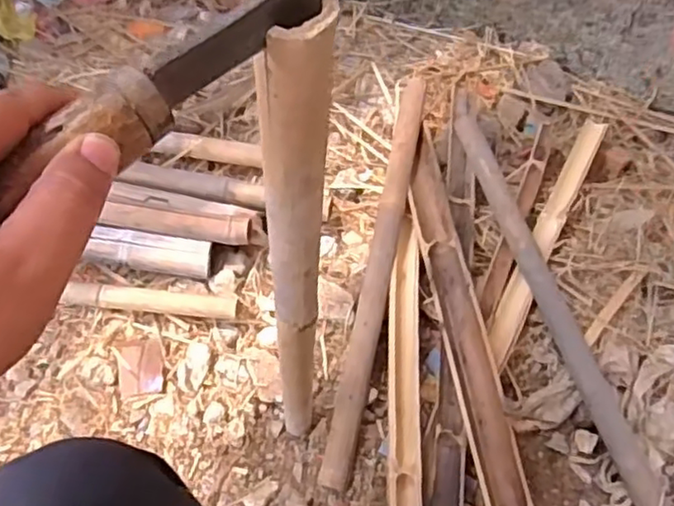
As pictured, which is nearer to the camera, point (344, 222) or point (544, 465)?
point (544, 465)

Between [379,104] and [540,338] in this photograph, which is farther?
[379,104]

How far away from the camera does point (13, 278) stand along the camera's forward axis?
205 mm

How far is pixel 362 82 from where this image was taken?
1346mm

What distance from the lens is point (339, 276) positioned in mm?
1054

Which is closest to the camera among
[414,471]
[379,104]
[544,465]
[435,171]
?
[414,471]

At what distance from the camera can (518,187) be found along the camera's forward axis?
1.153 meters

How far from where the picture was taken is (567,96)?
1398mm

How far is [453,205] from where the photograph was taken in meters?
1.106

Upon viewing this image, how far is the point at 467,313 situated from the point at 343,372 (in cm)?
19.7

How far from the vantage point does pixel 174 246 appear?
1.011 meters

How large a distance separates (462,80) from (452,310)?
573mm

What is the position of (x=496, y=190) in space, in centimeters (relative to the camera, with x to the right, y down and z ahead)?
(26.8, -10.6, 111.4)

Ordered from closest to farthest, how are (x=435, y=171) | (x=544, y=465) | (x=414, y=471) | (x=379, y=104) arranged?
(x=414, y=471)
(x=544, y=465)
(x=435, y=171)
(x=379, y=104)

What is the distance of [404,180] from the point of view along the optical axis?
1069 millimetres

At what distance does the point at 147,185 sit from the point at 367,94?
1.617 feet

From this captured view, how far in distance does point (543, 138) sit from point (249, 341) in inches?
26.25

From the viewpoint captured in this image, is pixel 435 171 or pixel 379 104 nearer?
pixel 435 171

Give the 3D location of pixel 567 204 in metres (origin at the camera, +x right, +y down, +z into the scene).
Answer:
(0.392, -0.083, 1.127)

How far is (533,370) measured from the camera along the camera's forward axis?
3.276 ft

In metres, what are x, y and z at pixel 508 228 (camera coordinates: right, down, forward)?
(0.279, -0.040, 1.078)

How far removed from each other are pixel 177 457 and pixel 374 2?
1127 mm

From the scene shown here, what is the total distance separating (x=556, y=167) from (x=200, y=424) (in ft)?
2.580
